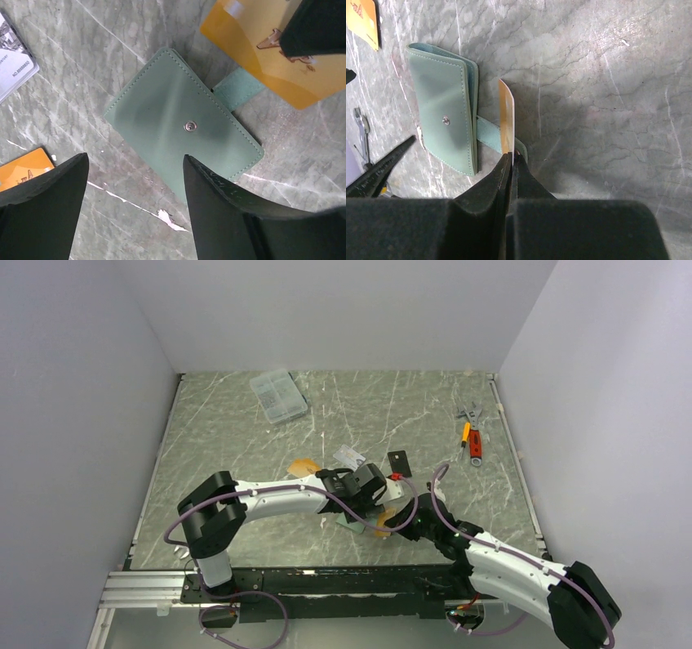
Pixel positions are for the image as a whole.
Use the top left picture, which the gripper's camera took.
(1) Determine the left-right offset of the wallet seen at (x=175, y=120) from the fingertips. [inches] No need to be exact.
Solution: Right: 1in.
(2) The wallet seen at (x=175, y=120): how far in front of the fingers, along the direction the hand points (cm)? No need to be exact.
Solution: 3cm.
